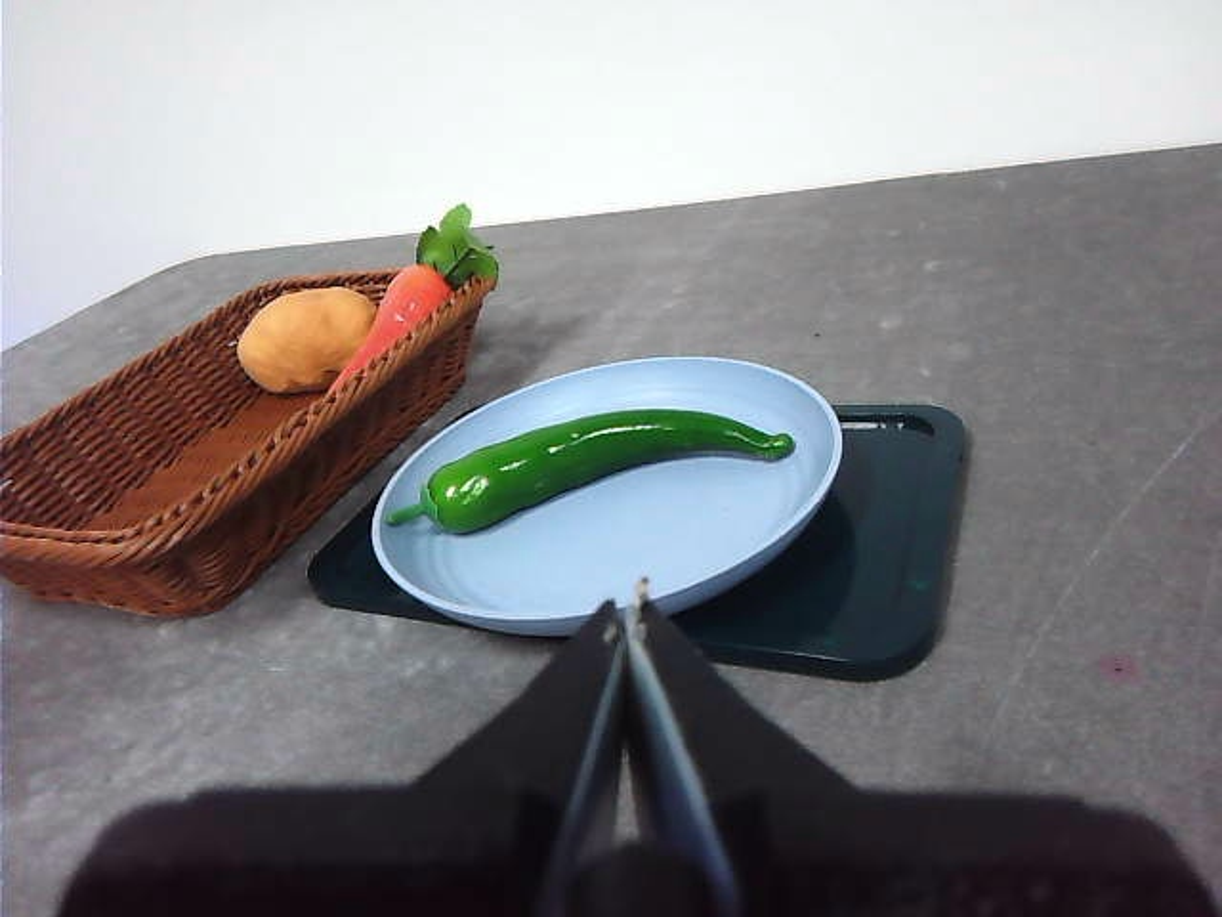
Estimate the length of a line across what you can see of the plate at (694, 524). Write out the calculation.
Actual span ≈ 19.0 cm
Edges: (372, 542), (840, 448)
Apparent span = √((840 - 372)² + (542 - 448)²) = 477 px
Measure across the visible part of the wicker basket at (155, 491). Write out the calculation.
Actual span ≈ 26.9 cm
Edges: (13, 582), (483, 296)
Apparent span = √((483 - 13)² + (582 - 296)²) = 550 px
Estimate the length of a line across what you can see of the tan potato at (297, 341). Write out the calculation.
Actual span ≈ 7.9 cm
Edges: (262, 387), (341, 286)
Apparent span = √((341 - 262)² + (387 - 286)²) = 128 px
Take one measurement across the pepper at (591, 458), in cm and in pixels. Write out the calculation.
Actual span ≈ 14.6 cm
Edges: (420, 499), (742, 423)
Apparent span = √((742 - 420)² + (499 - 423)²) = 331 px
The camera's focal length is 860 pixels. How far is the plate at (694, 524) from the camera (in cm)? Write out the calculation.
Distance = focal length · actual span / apparent span = 860 · 19.0 / 477 = 34.3 cm
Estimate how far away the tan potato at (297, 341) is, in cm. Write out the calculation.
Distance = focal length · actual span / apparent span = 860 · 7.9 / 128 = 53.1 cm
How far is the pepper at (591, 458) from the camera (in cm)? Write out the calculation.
Distance = focal length · actual span / apparent span = 860 · 14.6 / 331 = 37.9 cm
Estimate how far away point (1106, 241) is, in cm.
51.4
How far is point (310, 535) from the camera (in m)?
0.425
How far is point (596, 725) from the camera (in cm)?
9.3
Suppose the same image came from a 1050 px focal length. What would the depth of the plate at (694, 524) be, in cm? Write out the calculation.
Distance = focal length · actual span / apparent span = 1050 · 19.0 / 477 = 41.8 cm
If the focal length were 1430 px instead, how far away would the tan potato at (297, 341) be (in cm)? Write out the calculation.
Distance = focal length · actual span / apparent span = 1430 · 7.9 / 128 = 88.3 cm
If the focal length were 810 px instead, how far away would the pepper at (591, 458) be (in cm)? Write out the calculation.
Distance = focal length · actual span / apparent span = 810 · 14.6 / 331 = 35.7 cm
